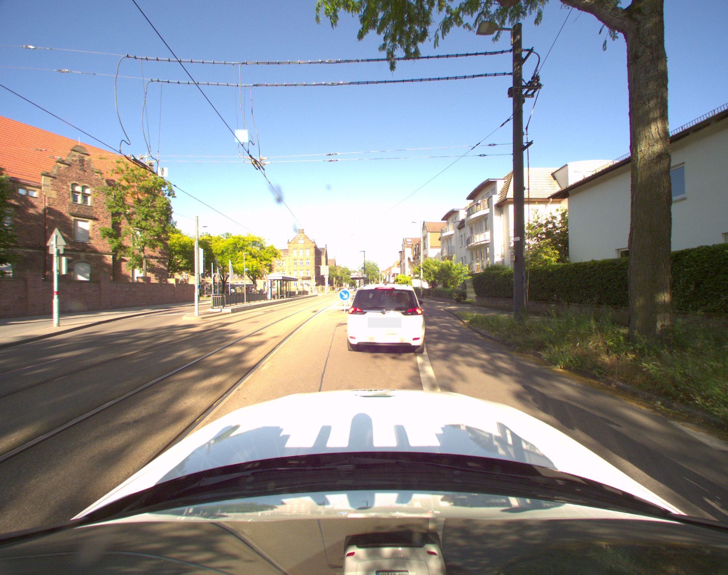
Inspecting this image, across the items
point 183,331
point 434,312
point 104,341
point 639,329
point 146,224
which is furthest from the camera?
point 146,224

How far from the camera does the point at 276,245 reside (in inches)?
2242

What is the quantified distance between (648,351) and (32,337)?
1622 centimetres

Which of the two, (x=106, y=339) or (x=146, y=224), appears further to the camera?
(x=146, y=224)

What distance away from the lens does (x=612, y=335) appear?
4.86 m

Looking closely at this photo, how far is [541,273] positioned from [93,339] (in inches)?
675

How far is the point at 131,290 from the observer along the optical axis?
23338 millimetres

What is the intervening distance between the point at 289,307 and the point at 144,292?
14.5m

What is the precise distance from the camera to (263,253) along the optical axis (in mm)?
56524

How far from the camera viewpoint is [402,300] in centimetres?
594

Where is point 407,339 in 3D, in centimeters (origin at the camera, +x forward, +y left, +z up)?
(584, -83, -114)

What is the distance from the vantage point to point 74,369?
557 centimetres

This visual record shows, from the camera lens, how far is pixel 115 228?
33697mm

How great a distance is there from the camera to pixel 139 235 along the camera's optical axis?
36.1m

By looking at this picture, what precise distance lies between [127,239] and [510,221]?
42728 millimetres

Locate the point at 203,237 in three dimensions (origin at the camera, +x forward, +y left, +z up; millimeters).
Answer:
(61649, 37393, 10877)

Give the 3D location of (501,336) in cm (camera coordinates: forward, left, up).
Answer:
(787, -382, -143)

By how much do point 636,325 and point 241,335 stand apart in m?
10.0

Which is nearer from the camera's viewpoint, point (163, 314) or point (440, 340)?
point (440, 340)

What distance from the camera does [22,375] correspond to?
5.22 meters

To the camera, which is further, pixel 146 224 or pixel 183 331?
pixel 146 224

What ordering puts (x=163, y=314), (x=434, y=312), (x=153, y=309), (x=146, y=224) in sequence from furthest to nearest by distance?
(x=146, y=224) > (x=153, y=309) > (x=163, y=314) > (x=434, y=312)

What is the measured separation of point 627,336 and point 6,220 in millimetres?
27622
